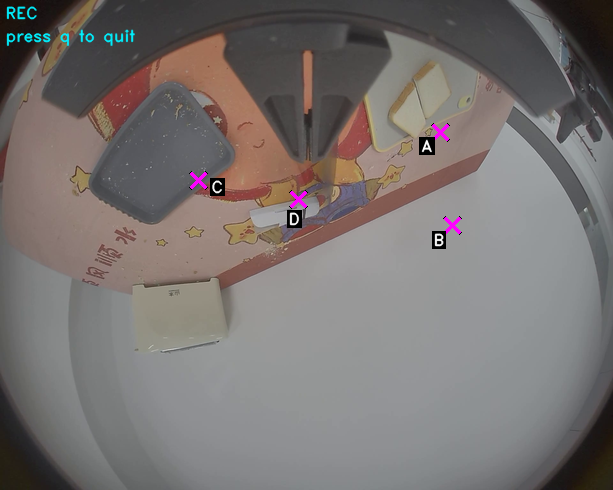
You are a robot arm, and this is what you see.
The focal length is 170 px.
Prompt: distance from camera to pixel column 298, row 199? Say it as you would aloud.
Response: twenty-seven centimetres

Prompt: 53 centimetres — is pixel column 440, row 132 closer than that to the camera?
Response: yes

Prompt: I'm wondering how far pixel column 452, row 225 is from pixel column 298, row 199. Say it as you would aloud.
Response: forty-five centimetres

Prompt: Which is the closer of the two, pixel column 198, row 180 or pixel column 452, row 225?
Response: pixel column 198, row 180

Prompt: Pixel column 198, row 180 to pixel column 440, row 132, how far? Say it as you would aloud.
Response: forty-one centimetres

